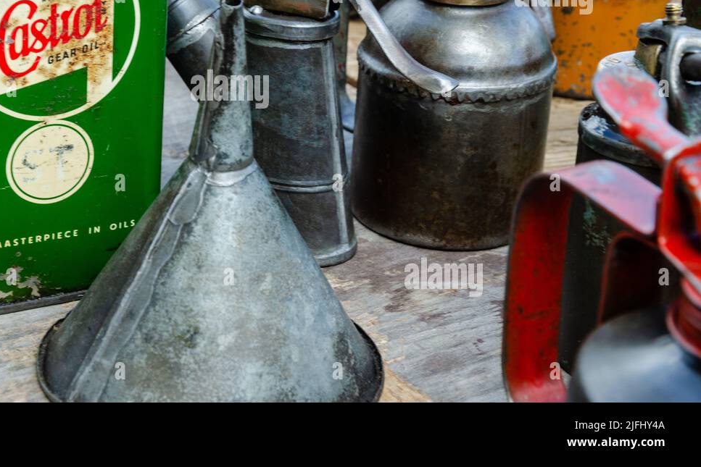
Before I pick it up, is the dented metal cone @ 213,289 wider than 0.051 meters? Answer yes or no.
Yes

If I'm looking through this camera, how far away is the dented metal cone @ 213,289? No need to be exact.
0.65 meters

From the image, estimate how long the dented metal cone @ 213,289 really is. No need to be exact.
0.15 meters

